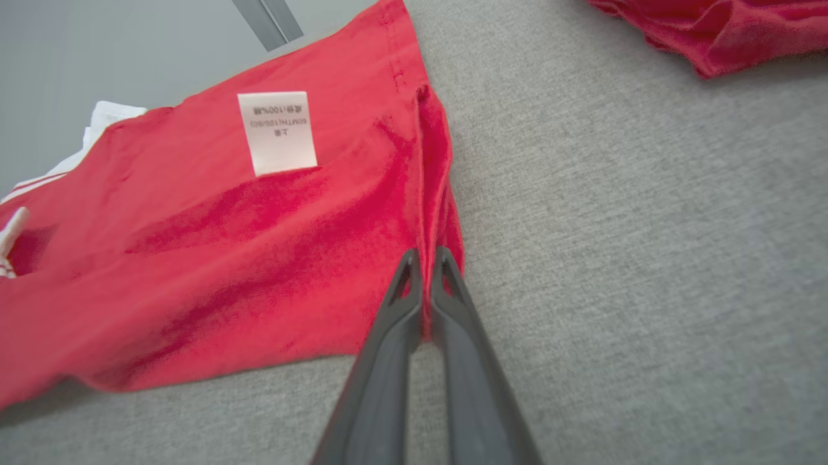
Q: Does the white label at pixel (274, 110) have a width larger than 4 cm?
[a] Yes
[b] No
A: [b] No
